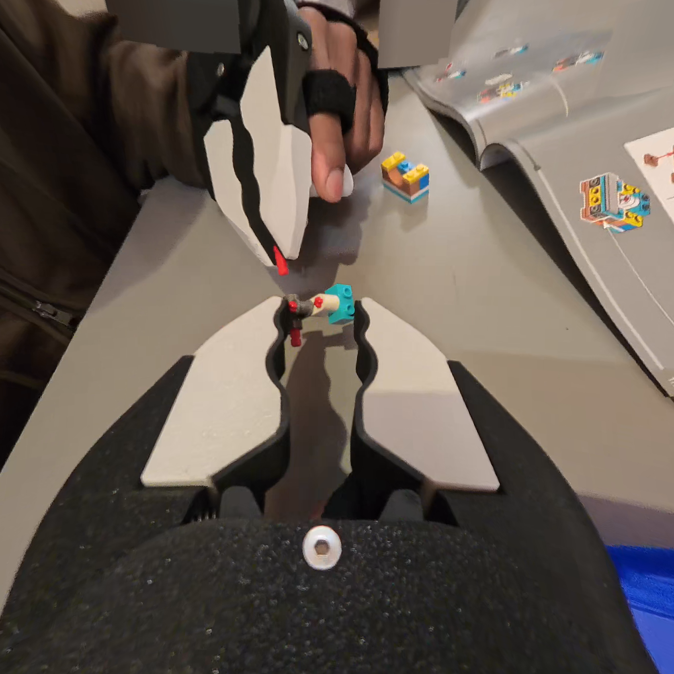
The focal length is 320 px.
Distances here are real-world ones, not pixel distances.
The spot at pixel 629,419 and the spot at pixel 475,366: distance?
About 60 millimetres
What's the distance from my viewpoint to the spot at pixel 438,488?
About 65 millimetres
Distance of the spot at pixel 50,362 from camera < 200 millimetres? True or false?
False
